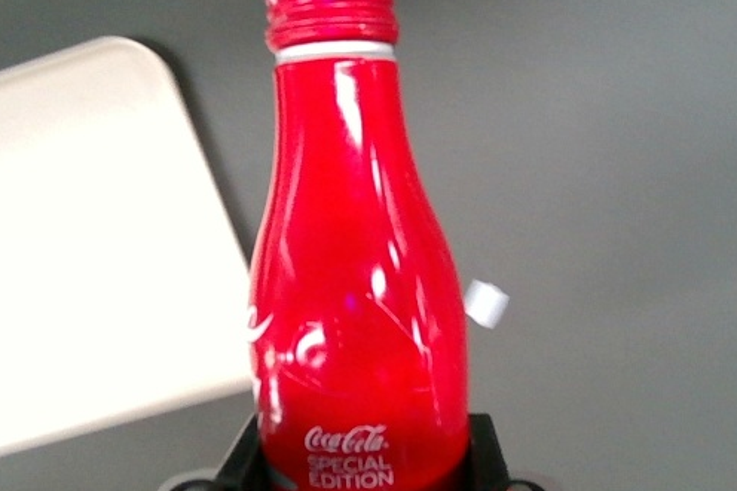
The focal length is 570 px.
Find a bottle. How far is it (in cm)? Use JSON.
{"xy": [355, 307], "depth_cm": 11.6}
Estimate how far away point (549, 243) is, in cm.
42.7
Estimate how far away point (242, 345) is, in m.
0.44
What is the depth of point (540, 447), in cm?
47.2
